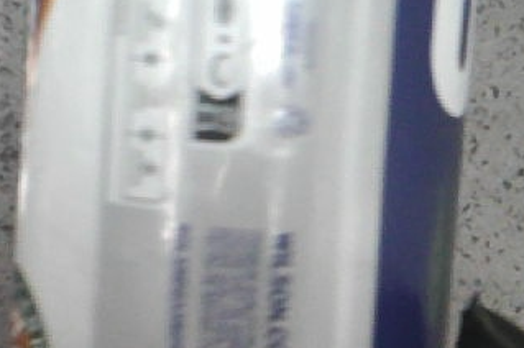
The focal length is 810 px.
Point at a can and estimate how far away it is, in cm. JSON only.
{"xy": [252, 54], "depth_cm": 8.1}
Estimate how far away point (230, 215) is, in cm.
8.2
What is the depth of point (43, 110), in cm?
8.9
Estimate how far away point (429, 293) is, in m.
0.092
